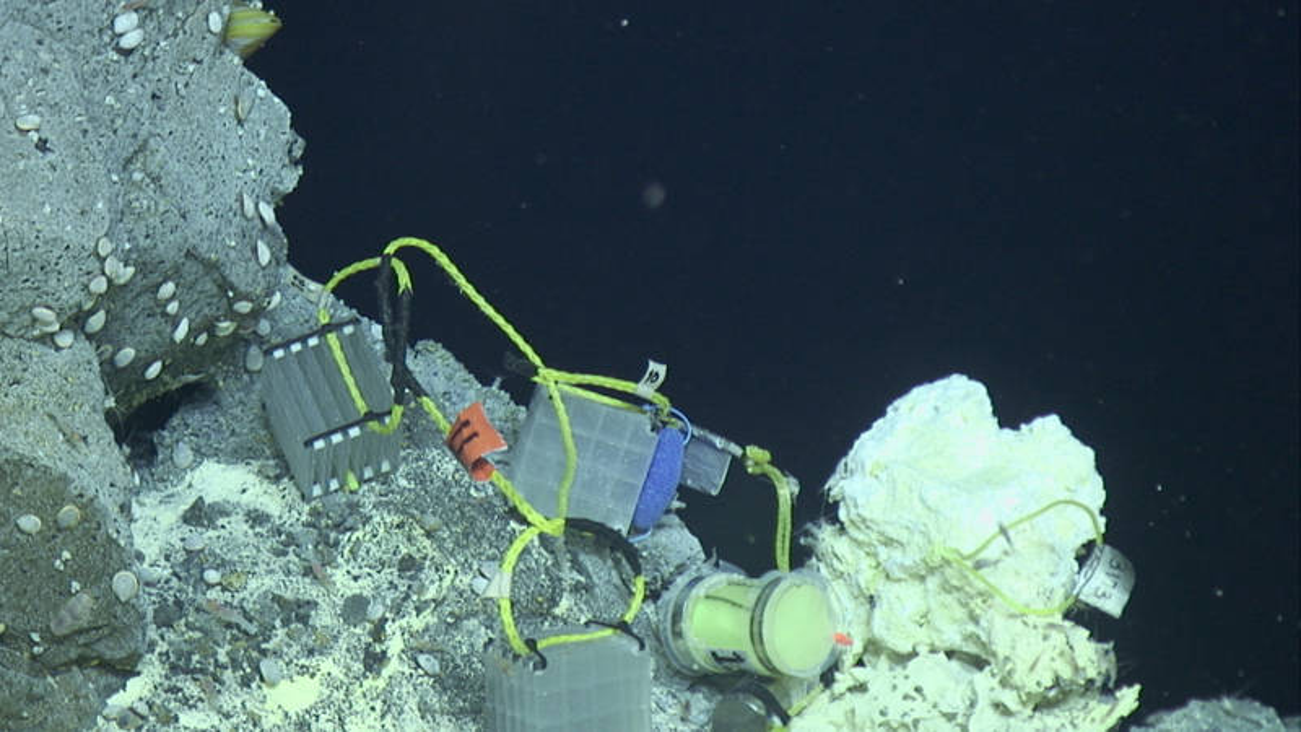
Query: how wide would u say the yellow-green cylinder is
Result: Maybe 0.2 feet.
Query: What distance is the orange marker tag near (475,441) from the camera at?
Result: Roughly 4.5 feet.
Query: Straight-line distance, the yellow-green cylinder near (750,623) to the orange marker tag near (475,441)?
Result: I get 0.7 feet.
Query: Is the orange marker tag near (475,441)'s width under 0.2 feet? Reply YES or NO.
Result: YES.
